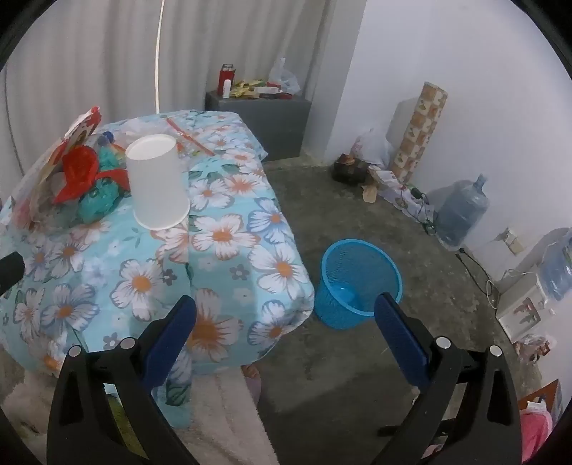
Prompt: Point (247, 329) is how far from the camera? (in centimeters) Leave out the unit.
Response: 18.0

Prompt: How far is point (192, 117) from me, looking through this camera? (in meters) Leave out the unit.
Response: 0.464

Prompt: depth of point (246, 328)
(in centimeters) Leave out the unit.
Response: 18.0

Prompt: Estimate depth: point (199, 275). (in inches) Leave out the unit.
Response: 7.6

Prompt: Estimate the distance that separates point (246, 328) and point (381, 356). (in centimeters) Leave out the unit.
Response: 65.6

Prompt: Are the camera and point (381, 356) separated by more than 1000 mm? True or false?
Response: False

